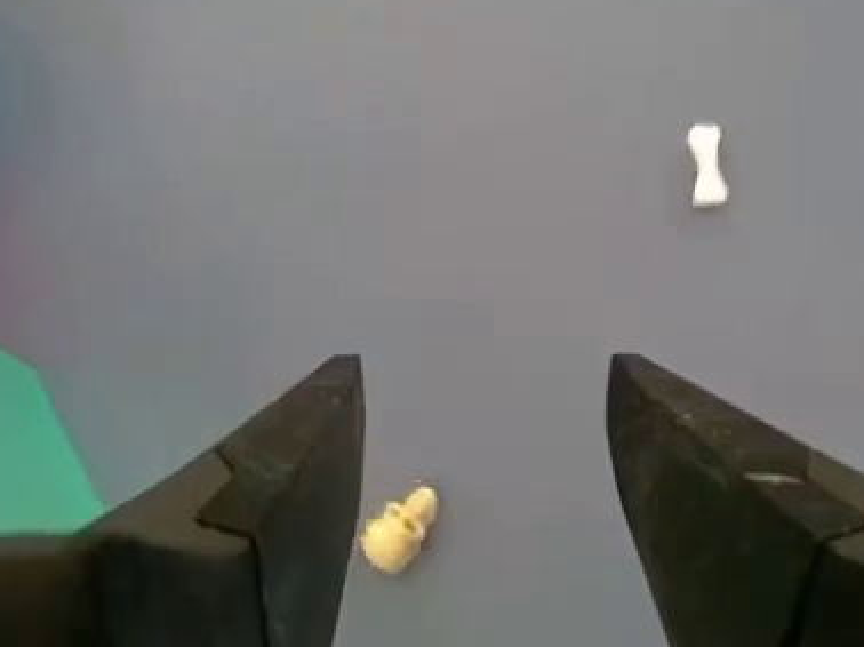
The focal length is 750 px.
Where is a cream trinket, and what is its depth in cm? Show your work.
Position in the image: (401, 531)
Edges: (368, 562), (438, 493)
Span in pixels = √((438 - 368)² + (562 - 493)²) = 98 px
Actual span ≈ 2.6 cm
Depth = focal length × actual span / span in pixels = 750 × 2.6 / 98 = 19.9 cm
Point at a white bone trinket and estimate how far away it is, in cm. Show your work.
Position in the image: (709, 168)
Edges: (704, 123), (710, 205)
Span in pixels = √((710 - 704)² + (205 - 123)²) = 82 px
Actual span ≈ 2.5 cm
Depth = focal length × actual span / span in pixels = 750 × 2.5 / 82 = 22.9 cm
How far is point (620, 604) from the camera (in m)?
0.189
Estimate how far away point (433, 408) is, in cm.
22.3
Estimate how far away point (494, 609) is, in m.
0.198
